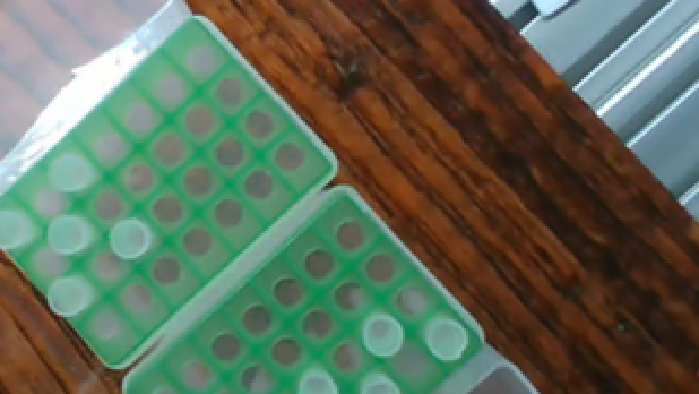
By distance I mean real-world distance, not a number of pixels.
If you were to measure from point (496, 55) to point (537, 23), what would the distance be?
1.02 inches

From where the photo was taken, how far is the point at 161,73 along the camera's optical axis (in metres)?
0.400

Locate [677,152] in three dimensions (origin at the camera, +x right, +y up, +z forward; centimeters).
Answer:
(16.6, 2.2, 55.4)

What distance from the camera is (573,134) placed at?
0.549m

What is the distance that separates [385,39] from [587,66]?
0.339 feet

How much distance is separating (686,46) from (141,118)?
0.977ft

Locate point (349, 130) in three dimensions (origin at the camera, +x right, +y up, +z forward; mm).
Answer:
(0, 35, 542)

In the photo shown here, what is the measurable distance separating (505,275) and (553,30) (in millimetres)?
128

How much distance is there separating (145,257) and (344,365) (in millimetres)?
89

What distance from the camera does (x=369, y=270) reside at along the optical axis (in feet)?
1.331

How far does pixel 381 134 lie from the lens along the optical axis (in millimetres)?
543

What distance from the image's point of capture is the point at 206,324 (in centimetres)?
39.9

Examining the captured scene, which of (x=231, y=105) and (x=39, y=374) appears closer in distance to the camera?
(x=231, y=105)

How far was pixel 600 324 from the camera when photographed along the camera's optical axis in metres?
0.552

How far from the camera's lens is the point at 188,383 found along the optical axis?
39.9cm

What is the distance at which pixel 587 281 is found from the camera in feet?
1.807

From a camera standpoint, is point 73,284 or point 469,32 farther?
point 469,32

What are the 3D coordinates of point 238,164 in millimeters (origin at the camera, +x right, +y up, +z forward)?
(-43, 13, 401)

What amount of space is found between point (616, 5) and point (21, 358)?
362mm

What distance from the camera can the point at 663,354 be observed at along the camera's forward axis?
0.554 metres
